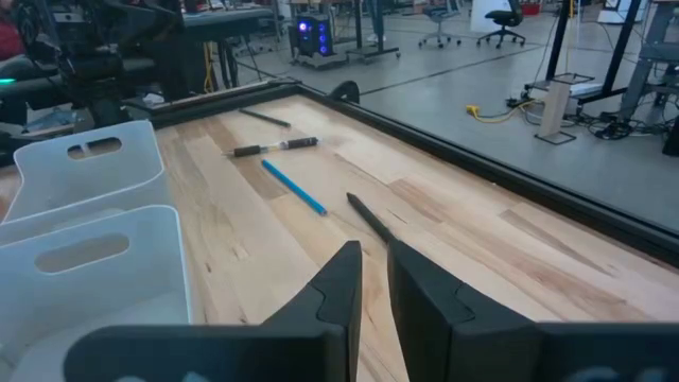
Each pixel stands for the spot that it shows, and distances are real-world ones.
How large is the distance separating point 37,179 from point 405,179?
0.42 metres

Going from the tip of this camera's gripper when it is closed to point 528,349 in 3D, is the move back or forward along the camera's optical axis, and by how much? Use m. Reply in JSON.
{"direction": "back", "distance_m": 0.071}

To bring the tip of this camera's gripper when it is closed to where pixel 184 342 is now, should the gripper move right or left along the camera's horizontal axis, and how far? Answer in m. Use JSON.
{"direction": "left", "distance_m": 0.026}

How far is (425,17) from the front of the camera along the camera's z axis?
606.9cm

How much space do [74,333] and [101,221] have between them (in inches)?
3.63

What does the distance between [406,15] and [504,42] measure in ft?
6.08

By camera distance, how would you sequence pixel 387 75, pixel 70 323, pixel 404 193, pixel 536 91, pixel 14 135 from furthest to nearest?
pixel 387 75
pixel 536 91
pixel 14 135
pixel 404 193
pixel 70 323

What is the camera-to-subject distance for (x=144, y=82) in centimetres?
94.4

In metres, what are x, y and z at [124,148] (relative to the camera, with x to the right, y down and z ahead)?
(-0.272, -0.056, 0.428)

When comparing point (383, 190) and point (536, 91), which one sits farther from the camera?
point (536, 91)

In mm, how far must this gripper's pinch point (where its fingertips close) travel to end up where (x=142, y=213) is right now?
203

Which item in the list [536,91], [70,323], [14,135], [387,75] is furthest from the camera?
[387,75]

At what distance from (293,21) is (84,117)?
481.1 cm

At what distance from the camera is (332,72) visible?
4.51 meters

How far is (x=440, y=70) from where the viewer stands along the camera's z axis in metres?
4.20

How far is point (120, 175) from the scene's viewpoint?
436mm

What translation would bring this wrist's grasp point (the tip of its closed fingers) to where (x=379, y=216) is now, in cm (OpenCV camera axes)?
(2.9, 0.6, 24.4)

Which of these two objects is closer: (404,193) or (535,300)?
(535,300)

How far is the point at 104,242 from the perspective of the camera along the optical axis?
0.26m

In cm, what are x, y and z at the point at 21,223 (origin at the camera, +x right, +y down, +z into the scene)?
(-23.4, 2.2, 24.9)

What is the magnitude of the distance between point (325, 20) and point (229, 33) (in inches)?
157.56

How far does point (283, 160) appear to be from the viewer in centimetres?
48.3

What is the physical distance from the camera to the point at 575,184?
75.68 inches

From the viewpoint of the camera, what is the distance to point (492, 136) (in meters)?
2.53

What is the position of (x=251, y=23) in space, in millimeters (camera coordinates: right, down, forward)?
(-297, -565, 1141)

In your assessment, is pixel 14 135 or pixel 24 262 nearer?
pixel 24 262

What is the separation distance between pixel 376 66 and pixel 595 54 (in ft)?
8.10
